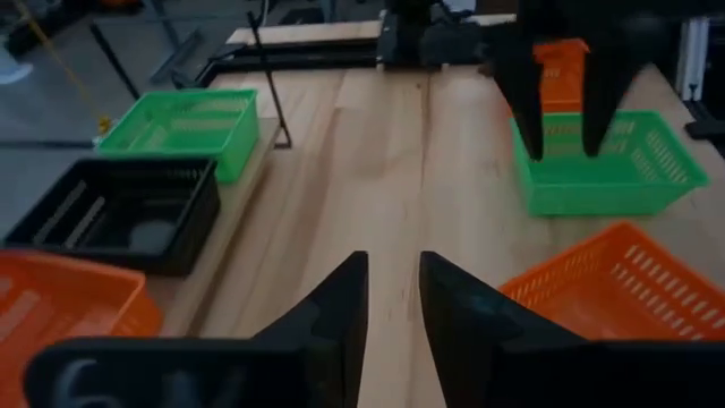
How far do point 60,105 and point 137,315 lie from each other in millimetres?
3078

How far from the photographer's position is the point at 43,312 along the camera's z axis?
1.048 ft

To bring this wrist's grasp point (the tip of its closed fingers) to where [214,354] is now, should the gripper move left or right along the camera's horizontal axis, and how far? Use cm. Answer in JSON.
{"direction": "left", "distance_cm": 2.4}

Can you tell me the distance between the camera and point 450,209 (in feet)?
1.349

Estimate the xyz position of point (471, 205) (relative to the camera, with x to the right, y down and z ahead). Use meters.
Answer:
(0.120, -0.003, 0.411)

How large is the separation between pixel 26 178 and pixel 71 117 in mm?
582

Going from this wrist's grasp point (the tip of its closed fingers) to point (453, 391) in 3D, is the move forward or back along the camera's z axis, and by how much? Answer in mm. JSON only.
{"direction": "back", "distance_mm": 30}

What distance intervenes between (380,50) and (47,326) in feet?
1.869

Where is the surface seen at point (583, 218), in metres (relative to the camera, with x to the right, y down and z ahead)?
(0.230, 0.010, 0.383)

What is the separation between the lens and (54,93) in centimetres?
265.4

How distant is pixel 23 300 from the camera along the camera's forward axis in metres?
0.315

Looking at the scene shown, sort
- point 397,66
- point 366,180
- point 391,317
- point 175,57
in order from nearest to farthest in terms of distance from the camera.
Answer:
point 391,317 < point 366,180 < point 397,66 < point 175,57

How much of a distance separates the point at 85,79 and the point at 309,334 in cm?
358.9

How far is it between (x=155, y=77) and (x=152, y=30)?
3.102 ft

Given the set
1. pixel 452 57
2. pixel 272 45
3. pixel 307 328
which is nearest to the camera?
pixel 307 328

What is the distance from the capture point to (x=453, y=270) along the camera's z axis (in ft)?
0.300

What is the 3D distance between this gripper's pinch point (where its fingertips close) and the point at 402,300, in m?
0.248

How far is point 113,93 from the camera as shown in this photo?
260.3 cm

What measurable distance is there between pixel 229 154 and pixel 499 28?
0.919 feet

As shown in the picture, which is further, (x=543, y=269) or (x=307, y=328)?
(x=543, y=269)

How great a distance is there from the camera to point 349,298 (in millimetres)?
74

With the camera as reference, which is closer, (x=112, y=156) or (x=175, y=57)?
(x=112, y=156)

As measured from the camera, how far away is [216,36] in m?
3.134

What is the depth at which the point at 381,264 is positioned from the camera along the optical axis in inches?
14.73

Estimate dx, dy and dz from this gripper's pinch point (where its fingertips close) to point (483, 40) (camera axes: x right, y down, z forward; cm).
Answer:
(6.0, -11.9, 10.8)

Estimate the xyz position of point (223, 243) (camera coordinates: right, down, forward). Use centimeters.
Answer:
(-14.0, 3.4, 36.2)

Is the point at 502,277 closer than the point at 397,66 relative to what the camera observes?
Yes
